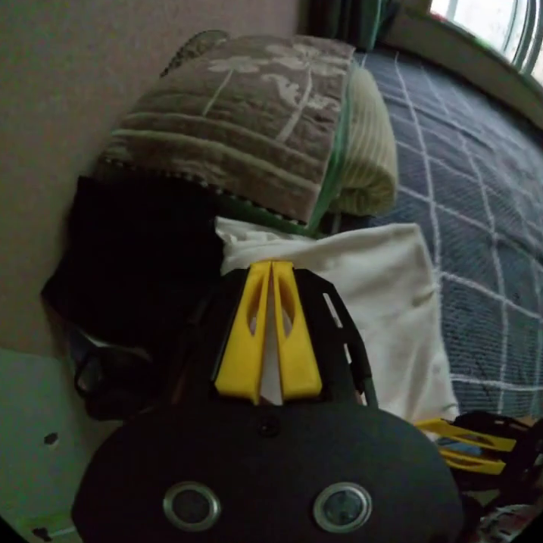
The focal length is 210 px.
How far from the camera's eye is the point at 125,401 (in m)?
0.186

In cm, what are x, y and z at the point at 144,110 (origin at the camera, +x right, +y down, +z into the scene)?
(-17.5, -21.8, 20.9)

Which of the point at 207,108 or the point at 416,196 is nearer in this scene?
the point at 207,108

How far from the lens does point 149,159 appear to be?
21.4 centimetres

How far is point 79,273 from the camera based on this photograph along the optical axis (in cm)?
20.7

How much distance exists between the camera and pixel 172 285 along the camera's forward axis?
0.714 feet

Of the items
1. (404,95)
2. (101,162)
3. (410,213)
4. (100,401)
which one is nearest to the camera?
(100,401)

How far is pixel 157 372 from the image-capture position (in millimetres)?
213

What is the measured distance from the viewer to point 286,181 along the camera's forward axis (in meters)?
0.227

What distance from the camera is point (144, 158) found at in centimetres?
21.4

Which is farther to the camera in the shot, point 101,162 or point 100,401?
point 101,162

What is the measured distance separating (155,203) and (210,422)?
0.234 metres

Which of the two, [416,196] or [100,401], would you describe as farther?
[416,196]

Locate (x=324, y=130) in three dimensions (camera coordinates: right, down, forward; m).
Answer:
(0.067, -0.175, 0.228)

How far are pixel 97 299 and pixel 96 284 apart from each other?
0.019 metres

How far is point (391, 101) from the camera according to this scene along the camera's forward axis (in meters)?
0.517

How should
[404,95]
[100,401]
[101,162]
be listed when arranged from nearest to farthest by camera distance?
[100,401], [101,162], [404,95]

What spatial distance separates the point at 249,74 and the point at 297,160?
15.7 cm

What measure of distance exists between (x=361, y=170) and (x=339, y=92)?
0.135 metres

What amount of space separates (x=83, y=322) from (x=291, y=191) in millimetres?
316

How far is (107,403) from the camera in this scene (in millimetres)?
182

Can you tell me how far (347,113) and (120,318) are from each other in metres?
0.427

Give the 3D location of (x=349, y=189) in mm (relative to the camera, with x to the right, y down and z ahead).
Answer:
(118, -123, 297)
